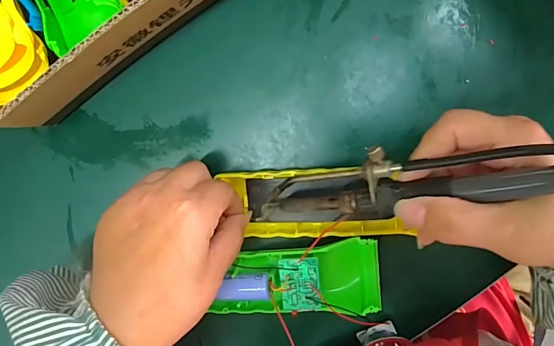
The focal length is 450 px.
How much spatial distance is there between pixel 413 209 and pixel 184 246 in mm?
114

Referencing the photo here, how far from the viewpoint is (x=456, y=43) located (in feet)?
0.92

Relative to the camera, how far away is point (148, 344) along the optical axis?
0.21 m

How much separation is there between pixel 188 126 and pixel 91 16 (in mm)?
102

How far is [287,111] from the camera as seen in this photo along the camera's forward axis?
0.30 meters

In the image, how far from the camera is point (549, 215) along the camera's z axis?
18.5 centimetres

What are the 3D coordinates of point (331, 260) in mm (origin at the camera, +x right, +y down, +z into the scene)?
(37, 60, 298)

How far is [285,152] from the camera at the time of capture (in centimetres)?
29.9

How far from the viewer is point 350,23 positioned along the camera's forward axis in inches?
11.26

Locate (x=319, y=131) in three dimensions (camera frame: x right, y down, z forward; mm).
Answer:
(28, -28, 295)

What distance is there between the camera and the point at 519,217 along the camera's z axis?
18.7 centimetres

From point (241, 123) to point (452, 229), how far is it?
0.16m

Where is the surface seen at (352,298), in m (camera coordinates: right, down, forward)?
(0.052, 0.086, 0.293)

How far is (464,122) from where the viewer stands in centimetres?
19.8

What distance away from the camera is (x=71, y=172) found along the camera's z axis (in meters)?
0.32

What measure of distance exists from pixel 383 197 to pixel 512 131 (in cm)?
7.3
